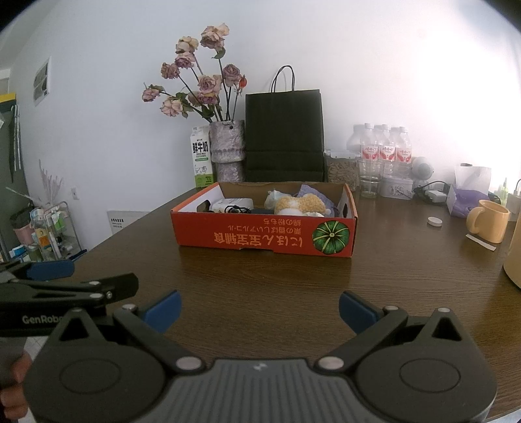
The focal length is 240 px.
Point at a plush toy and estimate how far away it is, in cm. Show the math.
Location: (310, 203)
Opposite edges: (275, 205), (324, 203)
Span in the image = sqrt((324 - 275)**2 + (205 - 203)**2) = 49 px
True span ~ 9.8 cm
Distance from the camera = focal length * true span / span in the image = 240 * 9.8 / 49 = 48.0 cm
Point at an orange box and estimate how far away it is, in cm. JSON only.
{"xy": [308, 235], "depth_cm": 38.3}
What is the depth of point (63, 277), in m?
0.187
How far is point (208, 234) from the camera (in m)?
0.429
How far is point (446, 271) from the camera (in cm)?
31.7
